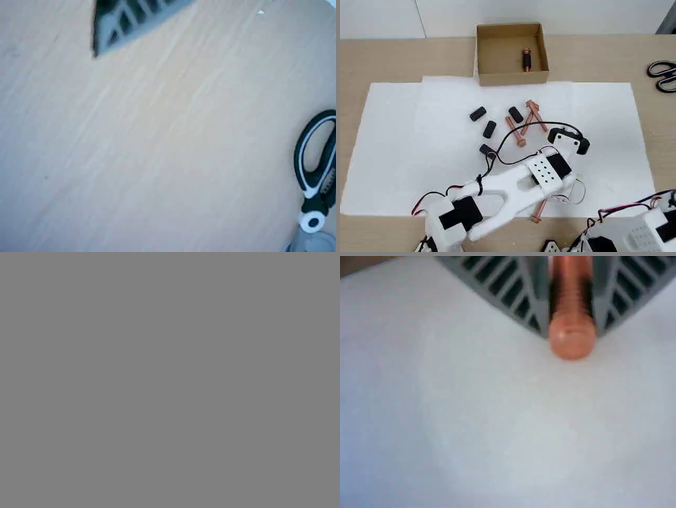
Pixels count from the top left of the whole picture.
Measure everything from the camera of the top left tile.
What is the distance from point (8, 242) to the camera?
32.4 cm

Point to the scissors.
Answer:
(315, 173)
